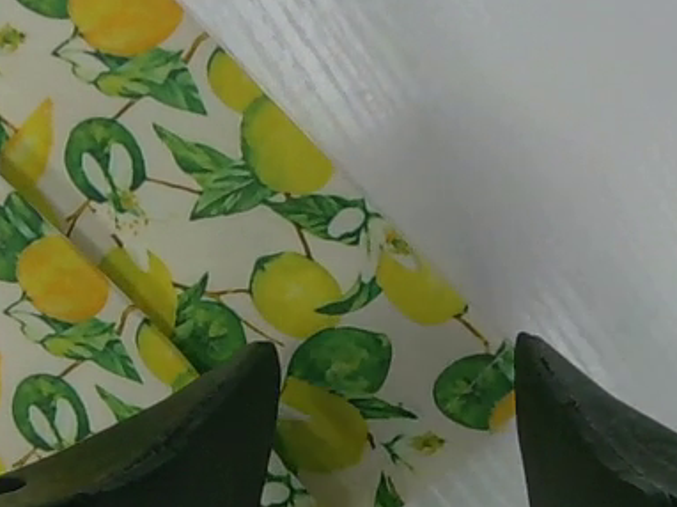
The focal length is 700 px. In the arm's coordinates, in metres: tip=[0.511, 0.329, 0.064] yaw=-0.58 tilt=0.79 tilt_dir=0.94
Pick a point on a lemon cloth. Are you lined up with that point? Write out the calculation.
Lemon cloth: pixel (94, 213)
Going straight down, the gripper lands at: (393, 334)
Gap right in the picture ≈ -0.071 m
Gap up in the picture ≈ 0.030 m
Picture right, in the arm's axes = (cos(yaw), sin(yaw)) = (cos(-0.58), sin(-0.58)) = (0.836, -0.548)
Picture up, in the arm's axes = (-sin(yaw), cos(yaw)) = (0.548, 0.836)
Move = gap right · picture right + gap up · picture up = -0.071 · (0.836, -0.548) + 0.030 · (0.548, 0.836) = (-0.043, 0.064) m
Target = tip + move = (0.511, 0.329) + (-0.043, 0.064) = (0.468, 0.393) m
Length of the move = √((-0.043)² + 0.064²) = 0.077 m
Lined up (within 0.02 m)? 0.077 ≥ 0.02, so no
